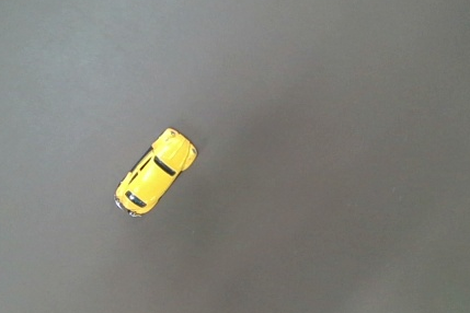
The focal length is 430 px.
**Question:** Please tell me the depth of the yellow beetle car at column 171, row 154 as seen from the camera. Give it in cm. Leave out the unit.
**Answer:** 47.7

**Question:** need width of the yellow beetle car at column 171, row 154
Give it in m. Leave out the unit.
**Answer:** 0.048

